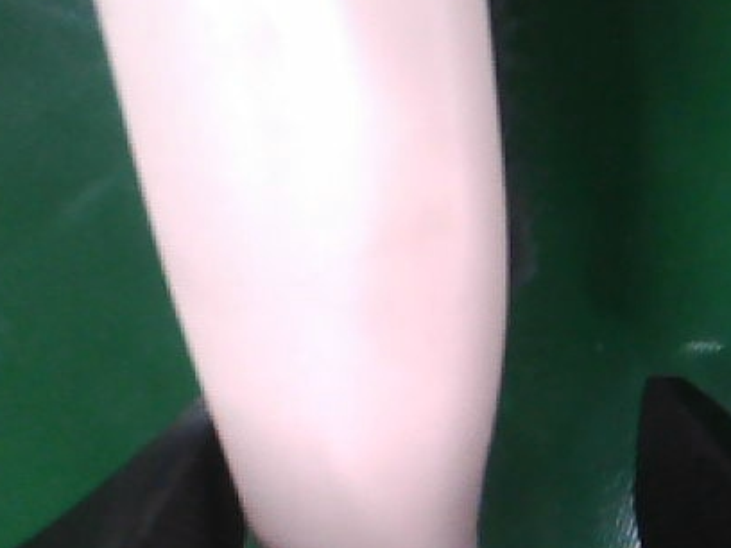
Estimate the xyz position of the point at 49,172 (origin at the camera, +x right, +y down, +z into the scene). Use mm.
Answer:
(-56, -18, 164)

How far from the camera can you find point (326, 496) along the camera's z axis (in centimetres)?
10.4

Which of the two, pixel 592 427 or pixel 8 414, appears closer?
pixel 592 427

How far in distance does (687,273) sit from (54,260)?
11.4 cm

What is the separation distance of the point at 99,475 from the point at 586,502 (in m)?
0.096

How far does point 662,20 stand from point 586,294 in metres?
0.046

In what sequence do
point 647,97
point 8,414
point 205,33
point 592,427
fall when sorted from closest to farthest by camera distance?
point 205,33 < point 647,97 < point 592,427 < point 8,414

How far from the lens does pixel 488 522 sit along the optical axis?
0.543ft

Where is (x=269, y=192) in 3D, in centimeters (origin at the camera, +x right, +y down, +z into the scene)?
(-0.9, -0.8, 8.7)

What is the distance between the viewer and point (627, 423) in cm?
15.2

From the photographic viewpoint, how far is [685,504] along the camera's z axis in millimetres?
105

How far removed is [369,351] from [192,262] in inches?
0.84

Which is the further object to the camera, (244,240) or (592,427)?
(592,427)

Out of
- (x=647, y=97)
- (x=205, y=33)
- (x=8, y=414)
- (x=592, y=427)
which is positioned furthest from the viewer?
(x=8, y=414)

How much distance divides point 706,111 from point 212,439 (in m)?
0.088

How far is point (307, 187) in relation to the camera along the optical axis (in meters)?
0.086

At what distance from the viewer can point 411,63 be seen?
84 millimetres

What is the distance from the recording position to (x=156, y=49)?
0.085 meters

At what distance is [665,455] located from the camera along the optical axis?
0.113 m

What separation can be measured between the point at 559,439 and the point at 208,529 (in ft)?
0.238

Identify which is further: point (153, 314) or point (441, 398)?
point (153, 314)

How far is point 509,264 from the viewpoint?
0.146 meters

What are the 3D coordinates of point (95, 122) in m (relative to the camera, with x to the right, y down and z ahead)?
(-0.046, -0.026, 0.157)
